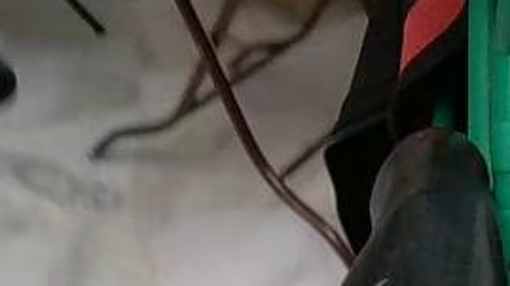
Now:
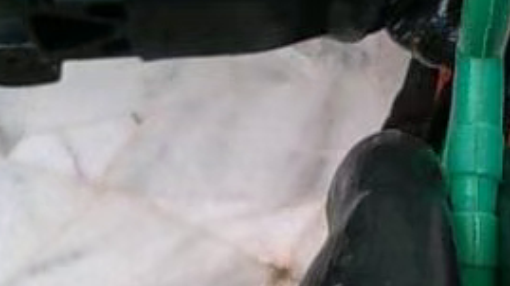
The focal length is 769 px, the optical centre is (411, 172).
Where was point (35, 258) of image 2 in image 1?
out of view
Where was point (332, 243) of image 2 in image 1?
on the gripper
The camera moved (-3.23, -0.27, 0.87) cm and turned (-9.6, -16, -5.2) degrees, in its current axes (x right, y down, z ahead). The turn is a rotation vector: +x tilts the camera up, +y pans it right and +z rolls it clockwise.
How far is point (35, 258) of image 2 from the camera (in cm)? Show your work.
Match in image 1: out of view, so can't triangulate
Depth ≈ 111.3 cm
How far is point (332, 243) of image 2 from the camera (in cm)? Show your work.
Match in image 1: it moves with the camera, so can't triangulate
Depth ≈ 7.1 cm
